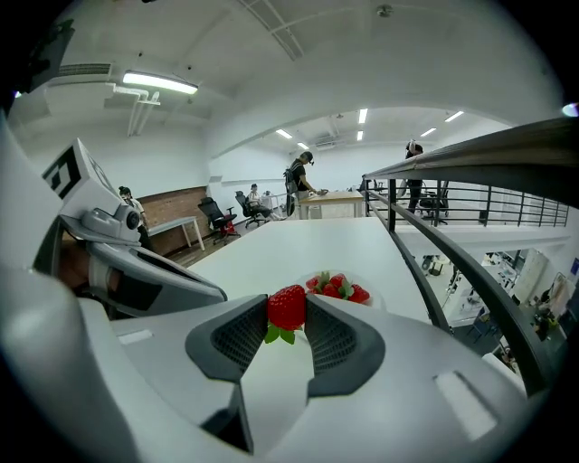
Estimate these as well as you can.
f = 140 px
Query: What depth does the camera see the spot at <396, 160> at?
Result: 5.03 m.
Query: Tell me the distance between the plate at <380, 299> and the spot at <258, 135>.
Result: 3.19 m.
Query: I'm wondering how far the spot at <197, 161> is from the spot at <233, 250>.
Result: 3.78 m.
